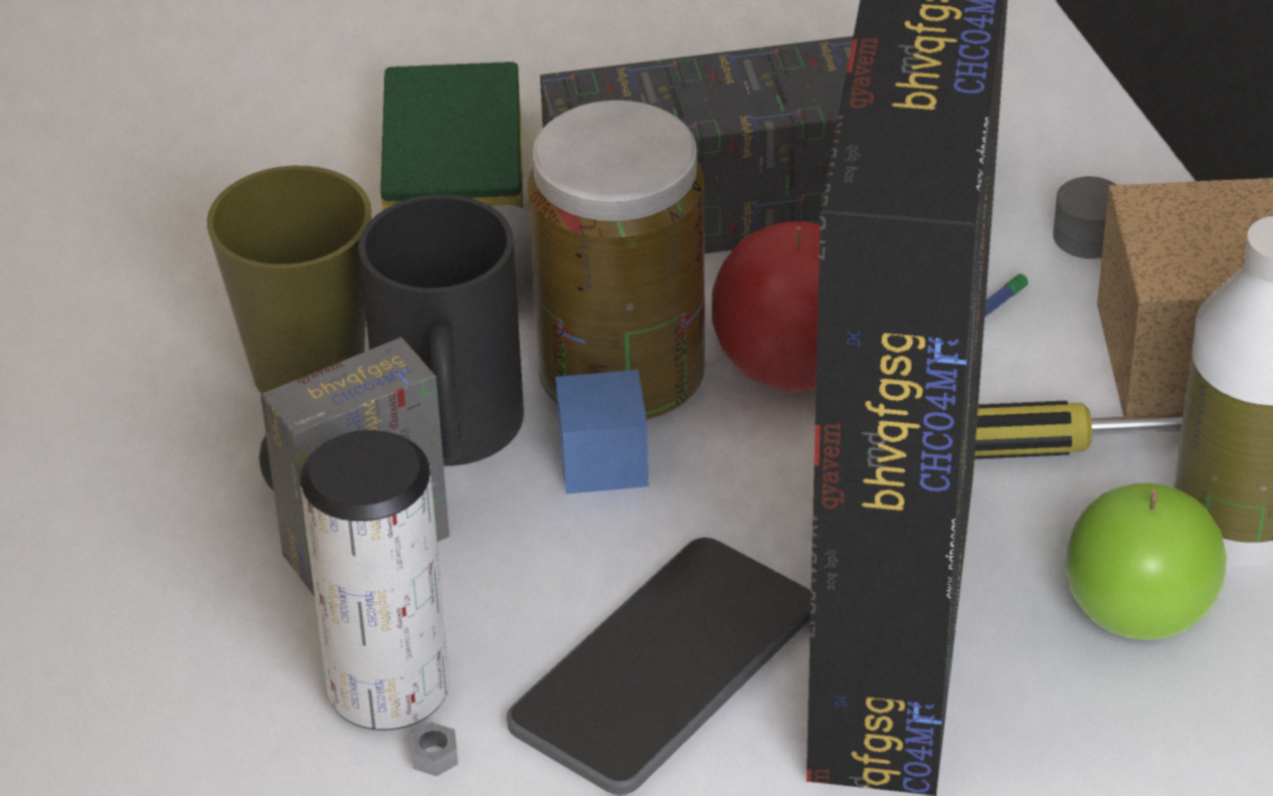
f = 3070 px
Could you tell me how far apart the screwdriver at <1053, 428> and the mug at <454, 317> really are? 0.9 feet
Which has the lower depth value, the screwdriver at <1053, 428> or the surface at <985, 190>? the surface at <985, 190>
How far from the camera would you say the mug at <454, 317> is? 4.5 feet
How far is the nut at <432, 739> from where the picture was taken? 4.3 feet
Estimate the distance from the camera to the jar at <619, 250>. 4.5 feet
